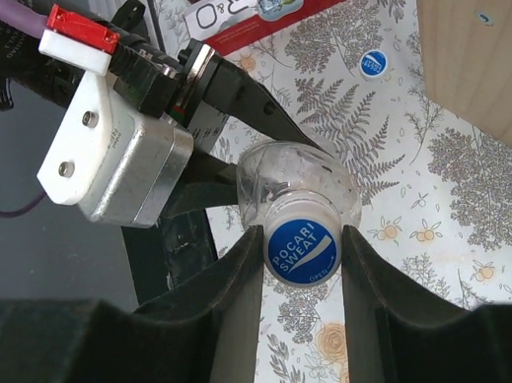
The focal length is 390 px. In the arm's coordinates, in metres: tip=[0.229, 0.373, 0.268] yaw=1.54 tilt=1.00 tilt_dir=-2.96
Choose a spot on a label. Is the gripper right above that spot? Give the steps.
Label: pixel (302, 252)
Going straight down, the gripper lands at: (304, 235)
Offset right in the image: about 0.003 m
Offset up in the image: about -0.006 m
Image right, in the arm's axes = (cos(yaw), sin(yaw)) = (cos(1.54), sin(1.54)) = (0.031, 1.000)
Image up, in the arm's axes = (-sin(yaw), cos(yaw)) = (-1.000, 0.031)
Move = offset right * image right + offset up * image up = 0.003 * (0.031, 1.000) + (-0.006) * (-1.000, 0.031) = (0.006, 0.003) m
New position = tip + move = (0.229, 0.373) + (0.006, 0.003) = (0.235, 0.376) m
Length of the move = sqrt(0.006^2 + 0.003^2) = 0.007 m
Lined up (within 0.02 m)? 0.007 < 0.02, so yes
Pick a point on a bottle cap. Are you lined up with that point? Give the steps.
Bottle cap: pixel (374, 62)
Going straight down, the gripper lands at: (304, 235)
Offset right in the image: about -0.007 m, ignoring height (the point only appears right of the landing spot because of the viewpoint)
Offset up in the image: about 0.161 m
Image right, in the arm's axes = (cos(yaw), sin(yaw)) = (cos(1.54), sin(1.54)) = (0.031, 1.000)
Image up, in the arm's axes = (-sin(yaw), cos(yaw)) = (-1.000, 0.031)
Move = offset right * image right + offset up * image up = -0.007 * (0.031, 1.000) + 0.161 * (-1.000, 0.031) = (-0.161, -0.002) m
New position = tip + move = (0.229, 0.373) + (-0.161, -0.002) = (0.068, 0.371) m
Length of the move = sqrt((-0.161)^2 + (-0.002)^2) = 0.161 m
Lined up (within 0.02 m)? 0.161 >= 0.02, so no
